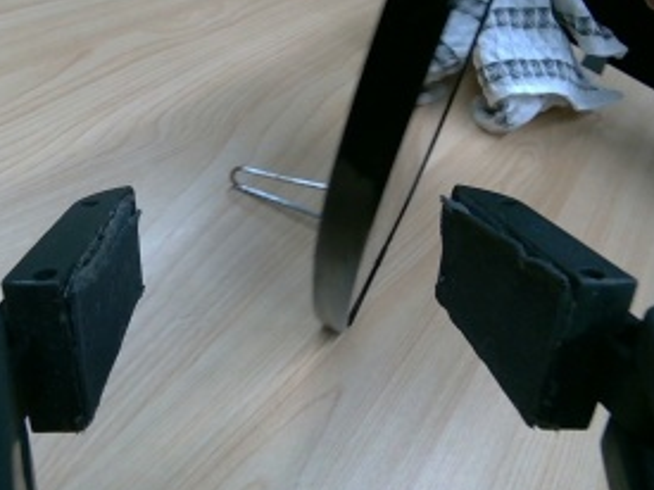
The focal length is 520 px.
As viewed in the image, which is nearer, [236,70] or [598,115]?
[236,70]

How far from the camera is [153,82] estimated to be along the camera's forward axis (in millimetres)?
289

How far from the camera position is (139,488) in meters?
0.16

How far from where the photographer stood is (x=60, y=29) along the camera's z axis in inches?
11.44

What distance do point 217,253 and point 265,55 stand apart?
0.17 metres

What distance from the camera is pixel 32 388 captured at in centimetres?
7.2

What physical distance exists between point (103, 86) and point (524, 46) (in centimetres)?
28.7

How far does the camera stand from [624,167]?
40.7 cm

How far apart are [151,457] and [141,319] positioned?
53mm

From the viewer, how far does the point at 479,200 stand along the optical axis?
0.10 metres

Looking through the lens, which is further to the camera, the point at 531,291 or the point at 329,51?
the point at 329,51

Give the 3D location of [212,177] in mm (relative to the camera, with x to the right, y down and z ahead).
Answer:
(-59, -35, 258)

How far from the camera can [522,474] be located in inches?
8.57

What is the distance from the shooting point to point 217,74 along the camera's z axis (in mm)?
314

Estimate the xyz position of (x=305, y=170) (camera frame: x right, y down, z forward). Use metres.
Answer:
(-0.013, -0.042, 0.286)

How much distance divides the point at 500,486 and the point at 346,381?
0.230 ft

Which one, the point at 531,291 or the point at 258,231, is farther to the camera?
the point at 258,231

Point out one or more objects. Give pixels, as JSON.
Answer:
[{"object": "wire stand", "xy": [269, 184]}]
